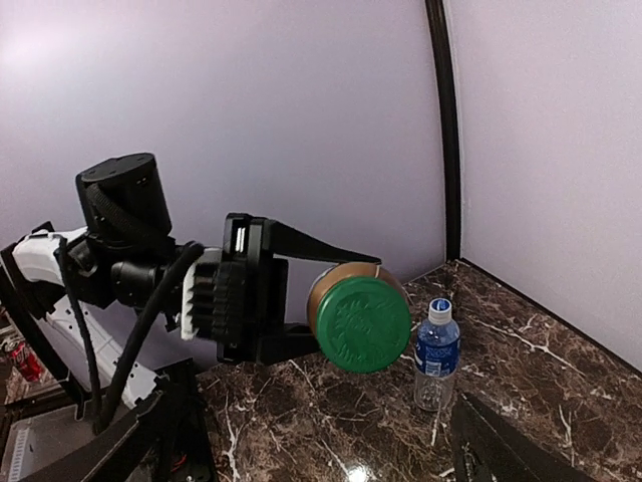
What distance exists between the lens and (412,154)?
0.743m

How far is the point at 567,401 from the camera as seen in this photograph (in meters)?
0.421

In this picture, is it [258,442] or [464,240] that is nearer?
[258,442]

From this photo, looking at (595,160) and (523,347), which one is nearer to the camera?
(595,160)

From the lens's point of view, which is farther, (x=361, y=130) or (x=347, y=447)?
(x=361, y=130)

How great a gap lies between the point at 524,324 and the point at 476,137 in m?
0.420

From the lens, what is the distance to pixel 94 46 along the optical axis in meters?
0.419

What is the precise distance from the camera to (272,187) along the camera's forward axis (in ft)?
2.100

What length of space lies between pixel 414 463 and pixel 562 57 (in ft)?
2.289

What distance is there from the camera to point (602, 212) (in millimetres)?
453

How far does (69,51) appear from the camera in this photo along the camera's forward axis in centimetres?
40.3

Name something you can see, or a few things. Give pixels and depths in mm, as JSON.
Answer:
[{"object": "green cap", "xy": [363, 323], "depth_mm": 132}, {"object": "blue cap", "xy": [439, 309], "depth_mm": 415}]

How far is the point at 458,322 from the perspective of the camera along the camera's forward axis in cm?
65.3

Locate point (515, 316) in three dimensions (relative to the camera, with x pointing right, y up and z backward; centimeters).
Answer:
(42.7, -15.7, -62.3)

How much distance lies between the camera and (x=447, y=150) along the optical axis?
2.512ft

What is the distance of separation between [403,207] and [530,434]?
0.554 meters

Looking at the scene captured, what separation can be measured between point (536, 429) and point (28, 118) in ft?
3.154

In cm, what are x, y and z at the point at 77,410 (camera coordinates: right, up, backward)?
(-52.4, -37.7, -58.4)
